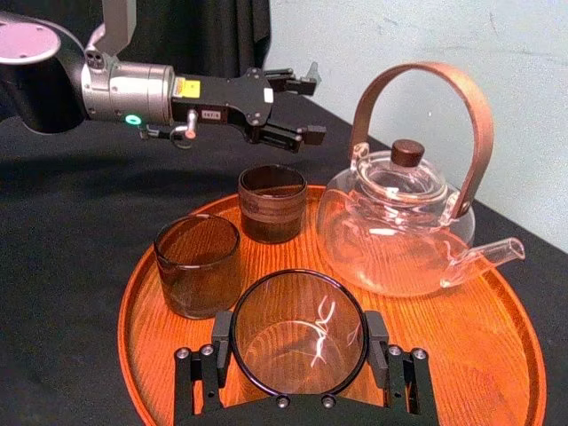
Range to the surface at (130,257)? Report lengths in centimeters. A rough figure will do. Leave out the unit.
34

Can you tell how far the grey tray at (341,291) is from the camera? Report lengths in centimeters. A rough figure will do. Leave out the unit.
grey tray not found

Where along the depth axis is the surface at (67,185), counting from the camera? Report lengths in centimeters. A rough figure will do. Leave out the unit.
45

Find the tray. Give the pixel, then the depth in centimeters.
(498,356), 27 cm

